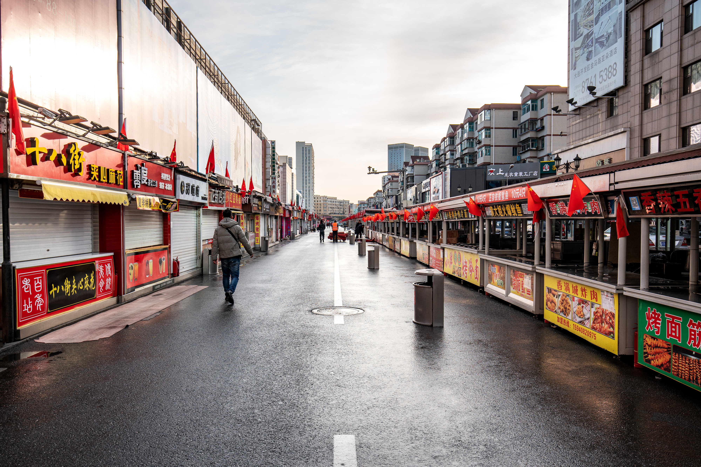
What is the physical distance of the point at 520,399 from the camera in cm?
480

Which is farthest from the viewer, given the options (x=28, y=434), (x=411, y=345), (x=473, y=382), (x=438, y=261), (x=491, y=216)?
(x=438, y=261)

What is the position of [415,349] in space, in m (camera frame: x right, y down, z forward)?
(1.05, 1.89, 6.79)

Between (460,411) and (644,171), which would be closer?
(460,411)

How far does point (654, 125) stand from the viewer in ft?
77.0

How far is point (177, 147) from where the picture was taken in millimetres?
18016

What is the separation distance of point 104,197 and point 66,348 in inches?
144

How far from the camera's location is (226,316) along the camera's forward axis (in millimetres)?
9234

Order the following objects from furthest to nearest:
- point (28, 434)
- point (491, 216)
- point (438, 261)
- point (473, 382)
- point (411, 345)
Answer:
point (438, 261)
point (491, 216)
point (411, 345)
point (473, 382)
point (28, 434)

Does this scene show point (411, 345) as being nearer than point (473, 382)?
No

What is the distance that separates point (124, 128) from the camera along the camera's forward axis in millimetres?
12422

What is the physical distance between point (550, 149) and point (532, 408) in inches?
2269

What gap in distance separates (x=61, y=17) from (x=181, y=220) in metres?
8.11

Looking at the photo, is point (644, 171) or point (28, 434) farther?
point (644, 171)

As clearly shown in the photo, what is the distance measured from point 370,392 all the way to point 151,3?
1672cm

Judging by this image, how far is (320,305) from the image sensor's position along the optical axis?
10.5 meters

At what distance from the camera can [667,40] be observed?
22484 millimetres

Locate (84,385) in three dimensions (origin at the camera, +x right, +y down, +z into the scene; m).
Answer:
(-3.30, 1.89, 5.21)

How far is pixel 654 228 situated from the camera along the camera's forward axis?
22.6m

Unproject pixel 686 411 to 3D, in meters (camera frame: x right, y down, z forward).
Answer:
(3.57, 1.90, 4.45)

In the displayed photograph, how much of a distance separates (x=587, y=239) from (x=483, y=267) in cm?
336

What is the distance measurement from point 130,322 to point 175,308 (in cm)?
158

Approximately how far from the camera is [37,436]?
3916 millimetres
